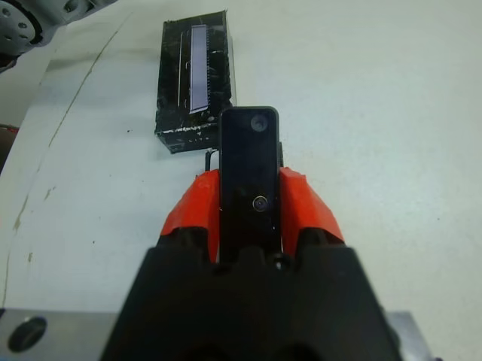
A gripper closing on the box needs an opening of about 2.1 in.
